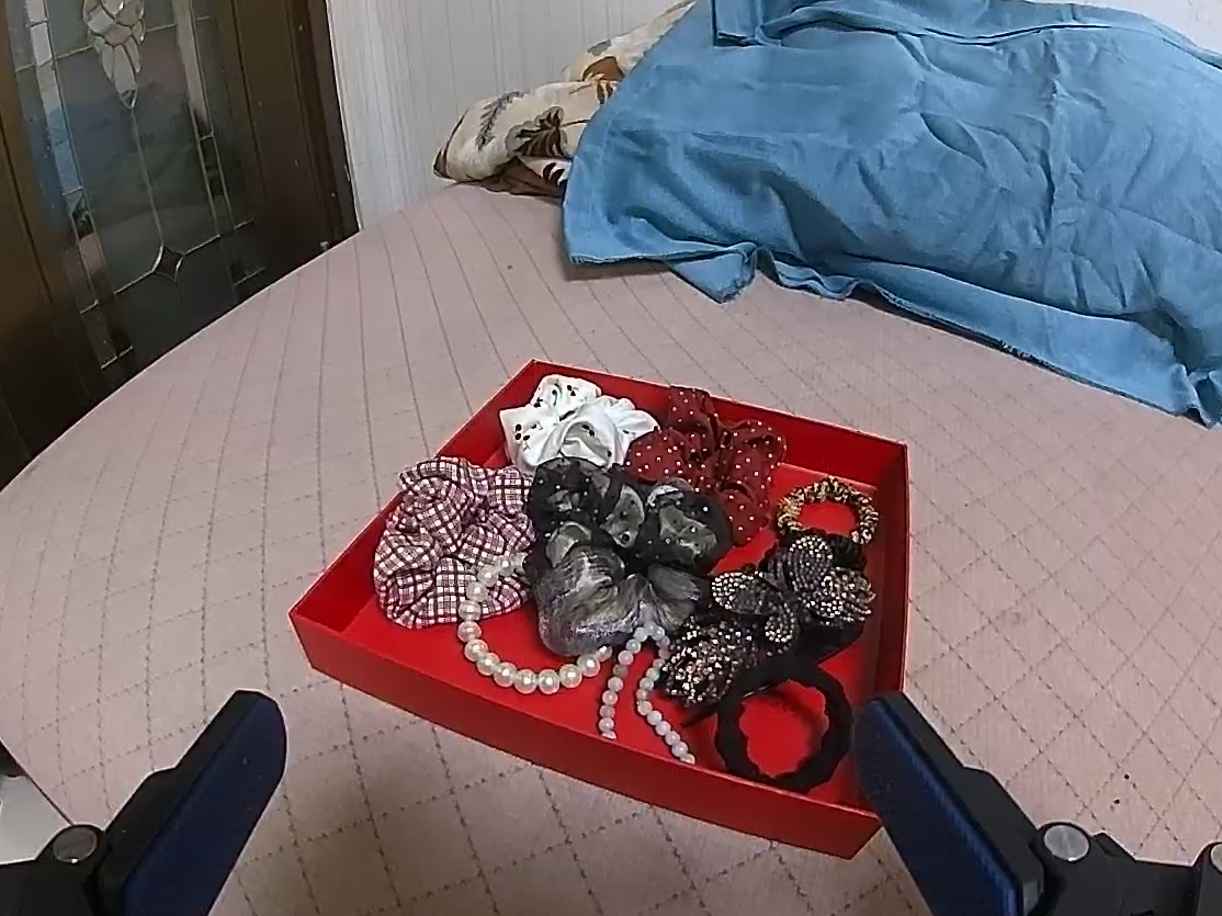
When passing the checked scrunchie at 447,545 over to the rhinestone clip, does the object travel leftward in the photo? no
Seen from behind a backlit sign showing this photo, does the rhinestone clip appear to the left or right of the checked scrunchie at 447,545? left
